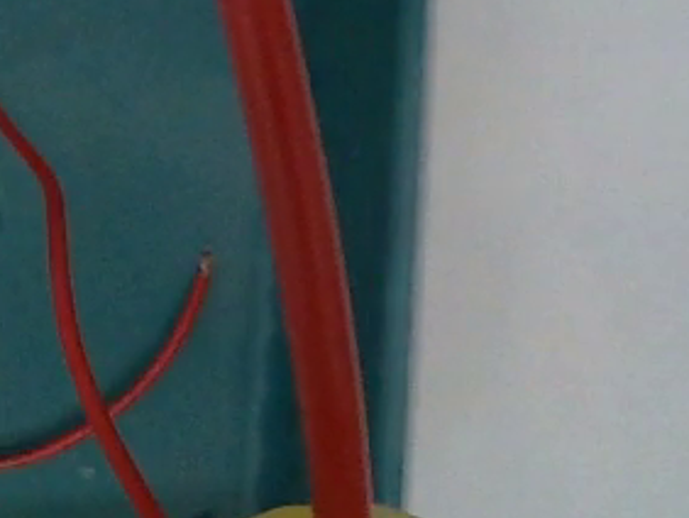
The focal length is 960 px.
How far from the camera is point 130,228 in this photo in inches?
8.86

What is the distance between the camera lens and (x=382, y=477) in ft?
0.589

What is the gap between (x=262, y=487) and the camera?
0.234 metres

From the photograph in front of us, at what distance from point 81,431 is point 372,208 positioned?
0.092 m

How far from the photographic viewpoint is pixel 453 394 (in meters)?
0.252

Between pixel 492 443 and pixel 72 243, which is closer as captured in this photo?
pixel 72 243

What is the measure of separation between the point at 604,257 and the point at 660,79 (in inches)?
2.01

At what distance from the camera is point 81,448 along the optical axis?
8.90 inches

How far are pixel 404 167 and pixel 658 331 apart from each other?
0.122m

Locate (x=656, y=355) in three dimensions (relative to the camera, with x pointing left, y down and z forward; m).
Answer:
(-0.085, 0.026, 0.266)

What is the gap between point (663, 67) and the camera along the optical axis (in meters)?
0.261

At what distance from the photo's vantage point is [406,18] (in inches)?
6.85

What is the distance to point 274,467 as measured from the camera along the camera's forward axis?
232 millimetres

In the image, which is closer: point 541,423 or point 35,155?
point 35,155

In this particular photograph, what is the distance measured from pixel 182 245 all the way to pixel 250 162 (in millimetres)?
26

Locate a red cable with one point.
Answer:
[262, 94]

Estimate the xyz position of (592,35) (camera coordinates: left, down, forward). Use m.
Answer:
(-0.066, -0.060, 0.255)
